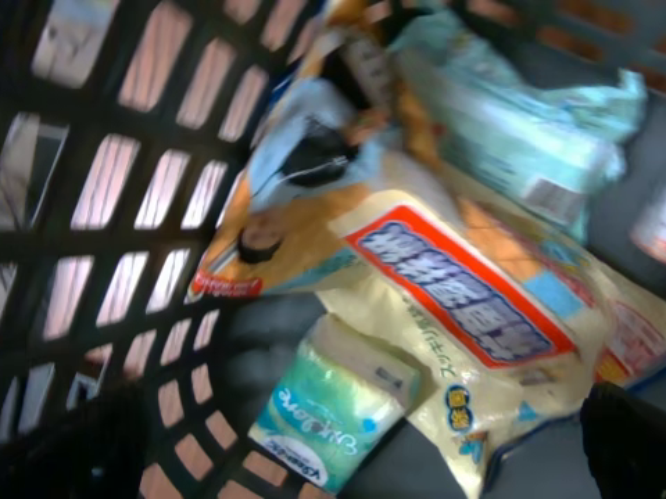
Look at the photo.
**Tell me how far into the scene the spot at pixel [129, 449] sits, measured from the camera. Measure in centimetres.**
Approximately 9.5 cm.

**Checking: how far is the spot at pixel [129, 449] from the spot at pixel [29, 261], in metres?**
roughly 0.056 m

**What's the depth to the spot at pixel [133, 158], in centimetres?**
It's about 13.1 cm away.

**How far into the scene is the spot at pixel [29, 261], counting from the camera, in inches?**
Somewhere near 4.6 in.

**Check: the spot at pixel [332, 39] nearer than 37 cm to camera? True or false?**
true

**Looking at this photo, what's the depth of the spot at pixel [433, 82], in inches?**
7.4 in, roughly.

